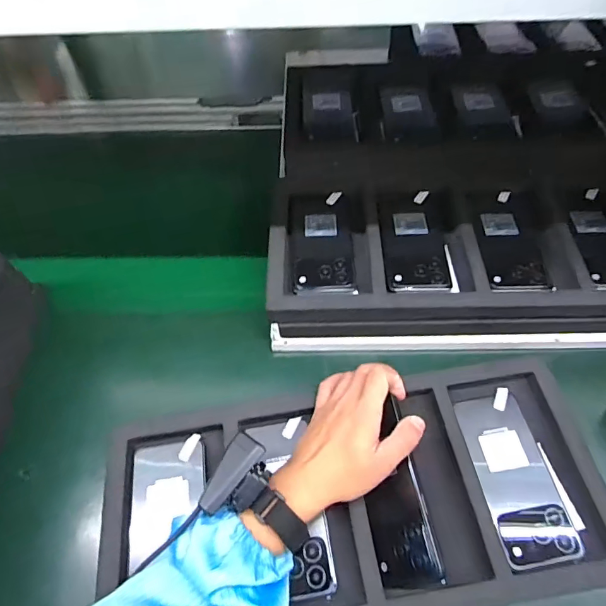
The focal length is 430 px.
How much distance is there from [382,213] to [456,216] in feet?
0.309

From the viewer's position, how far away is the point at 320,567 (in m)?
0.392

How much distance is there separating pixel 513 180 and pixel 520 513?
0.403 meters

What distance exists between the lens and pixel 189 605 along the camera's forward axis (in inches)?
12.74

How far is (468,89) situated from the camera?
0.631 meters

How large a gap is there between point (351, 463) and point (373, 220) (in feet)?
0.977

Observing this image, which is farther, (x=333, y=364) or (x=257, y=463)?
(x=333, y=364)

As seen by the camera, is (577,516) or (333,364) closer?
(577,516)

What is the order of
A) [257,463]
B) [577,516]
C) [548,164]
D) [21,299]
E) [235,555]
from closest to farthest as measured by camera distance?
[235,555] → [257,463] → [577,516] → [21,299] → [548,164]

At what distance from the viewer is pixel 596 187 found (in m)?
0.562

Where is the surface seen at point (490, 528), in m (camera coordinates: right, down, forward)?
(0.173, 0.209, 0.397)

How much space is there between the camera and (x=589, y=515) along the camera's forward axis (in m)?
0.402

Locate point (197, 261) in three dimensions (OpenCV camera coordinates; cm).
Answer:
(-14.6, -5.7, 59.3)

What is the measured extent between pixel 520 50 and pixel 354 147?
35.9 centimetres

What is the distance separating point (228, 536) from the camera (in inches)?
13.51

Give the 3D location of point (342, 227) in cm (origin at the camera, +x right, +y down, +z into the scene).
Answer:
(5.0, -9.6, 54.7)

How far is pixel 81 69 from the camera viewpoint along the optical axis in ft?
3.463

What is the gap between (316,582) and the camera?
387 mm

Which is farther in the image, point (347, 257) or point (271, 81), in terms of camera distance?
point (271, 81)

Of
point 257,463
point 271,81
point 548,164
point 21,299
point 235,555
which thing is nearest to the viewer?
point 235,555

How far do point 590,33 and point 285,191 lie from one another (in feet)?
1.721

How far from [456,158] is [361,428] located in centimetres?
39.7

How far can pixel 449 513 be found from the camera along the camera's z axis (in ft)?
1.365
